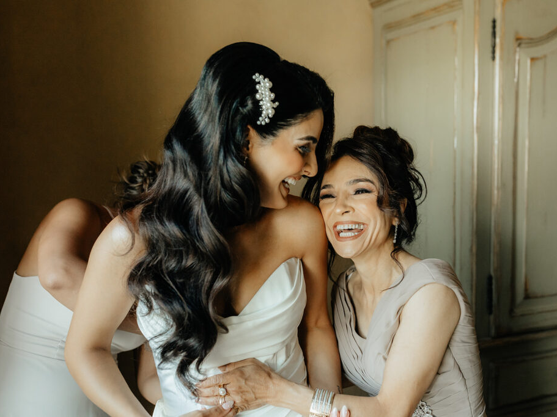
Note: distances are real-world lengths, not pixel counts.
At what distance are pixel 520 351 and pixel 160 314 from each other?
1656mm

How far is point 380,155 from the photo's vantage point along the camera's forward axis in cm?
128

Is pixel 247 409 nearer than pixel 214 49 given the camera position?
Yes

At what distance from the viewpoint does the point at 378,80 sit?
2.40 metres

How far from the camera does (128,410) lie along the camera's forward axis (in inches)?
43.1

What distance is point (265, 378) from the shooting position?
3.77ft

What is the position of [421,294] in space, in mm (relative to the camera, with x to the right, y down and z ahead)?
(365, 220, 1201)

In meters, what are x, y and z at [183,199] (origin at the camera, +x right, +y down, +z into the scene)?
(-0.21, -0.02, 1.04)

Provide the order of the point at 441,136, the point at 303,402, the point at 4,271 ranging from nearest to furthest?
the point at 303,402 → the point at 4,271 → the point at 441,136

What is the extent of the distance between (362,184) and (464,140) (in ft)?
2.80

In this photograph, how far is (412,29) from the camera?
7.02ft

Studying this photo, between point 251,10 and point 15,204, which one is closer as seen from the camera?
point 15,204

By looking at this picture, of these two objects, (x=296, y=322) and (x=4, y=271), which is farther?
(x=4, y=271)

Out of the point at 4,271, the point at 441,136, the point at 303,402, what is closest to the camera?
the point at 303,402

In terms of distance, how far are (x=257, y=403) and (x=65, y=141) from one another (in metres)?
1.15

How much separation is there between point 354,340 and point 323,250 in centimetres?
28

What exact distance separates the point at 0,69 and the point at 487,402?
7.43 feet

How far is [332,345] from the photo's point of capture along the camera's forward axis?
140 cm

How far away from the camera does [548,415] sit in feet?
6.92

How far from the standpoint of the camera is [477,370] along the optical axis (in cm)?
126

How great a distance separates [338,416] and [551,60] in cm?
165

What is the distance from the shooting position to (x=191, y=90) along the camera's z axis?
77.7 inches

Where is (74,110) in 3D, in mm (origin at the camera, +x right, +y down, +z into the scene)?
(-733, -354, 1725)
